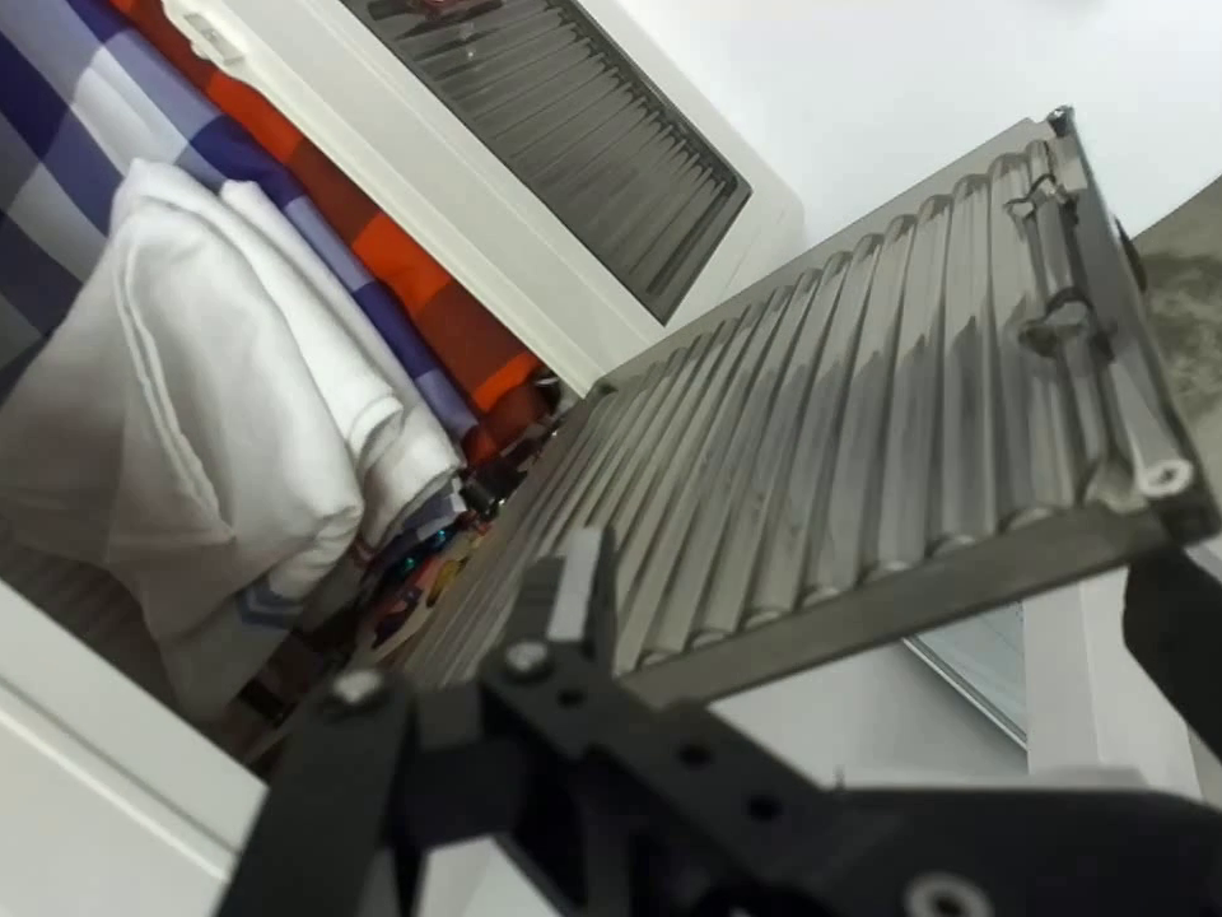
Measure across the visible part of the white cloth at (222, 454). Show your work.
True size ≈ 13.6 cm
Edges: (70, 313), (338, 562)
Size in the image = sqrt((338 - 70)^2 + (562 - 313)^2) = 366 px
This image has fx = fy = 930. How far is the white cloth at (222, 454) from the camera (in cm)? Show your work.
Depth = focal length * true size / size in the image = 930 * 13.6 / 366 = 34.6 cm
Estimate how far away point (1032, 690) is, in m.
0.617
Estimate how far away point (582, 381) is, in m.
0.373
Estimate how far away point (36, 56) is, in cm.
36.6
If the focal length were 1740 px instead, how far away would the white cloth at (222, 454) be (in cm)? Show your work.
Depth = focal length * true size / size in the image = 1740 * 13.6 / 366 = 64.7 cm
